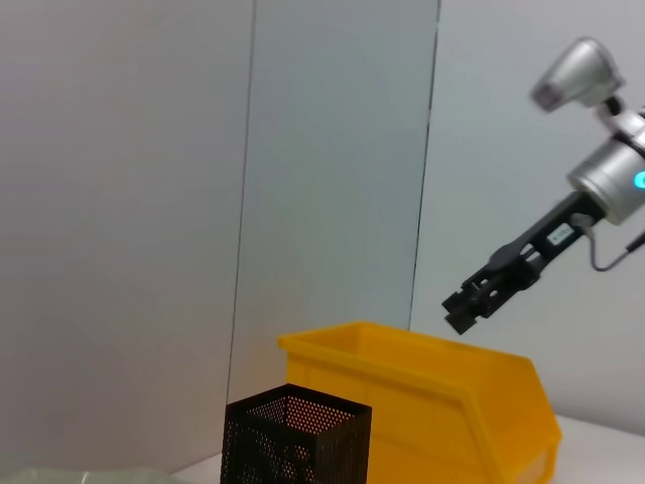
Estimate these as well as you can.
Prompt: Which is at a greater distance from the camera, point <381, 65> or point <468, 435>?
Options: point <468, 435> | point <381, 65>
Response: point <381, 65>

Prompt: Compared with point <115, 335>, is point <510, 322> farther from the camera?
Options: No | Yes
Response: Yes

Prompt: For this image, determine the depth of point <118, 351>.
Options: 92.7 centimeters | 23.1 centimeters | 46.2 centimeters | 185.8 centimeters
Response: 46.2 centimeters

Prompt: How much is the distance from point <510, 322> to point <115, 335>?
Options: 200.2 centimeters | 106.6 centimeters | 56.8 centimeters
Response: 56.8 centimeters

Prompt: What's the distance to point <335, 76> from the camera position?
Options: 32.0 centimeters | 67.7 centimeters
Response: 67.7 centimeters

